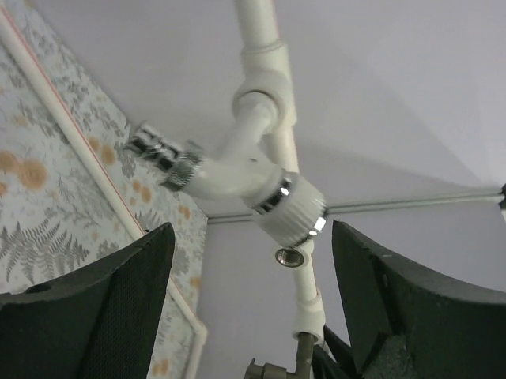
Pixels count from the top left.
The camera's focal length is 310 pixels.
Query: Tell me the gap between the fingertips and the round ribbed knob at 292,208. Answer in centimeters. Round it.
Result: Approximately 3 centimeters.
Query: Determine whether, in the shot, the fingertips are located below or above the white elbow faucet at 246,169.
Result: In the shot, the fingertips are below the white elbow faucet at 246,169.
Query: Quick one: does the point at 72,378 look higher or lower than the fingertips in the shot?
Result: In the shot, the point at 72,378 appears lower than the fingertips.
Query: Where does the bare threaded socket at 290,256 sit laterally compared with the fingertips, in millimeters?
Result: Just about 33 millimeters to the right.
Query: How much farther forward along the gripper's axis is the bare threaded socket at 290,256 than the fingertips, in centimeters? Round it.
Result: 6 centimeters forward.
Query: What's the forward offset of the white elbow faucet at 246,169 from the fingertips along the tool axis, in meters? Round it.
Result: Roughly 0.03 meters.
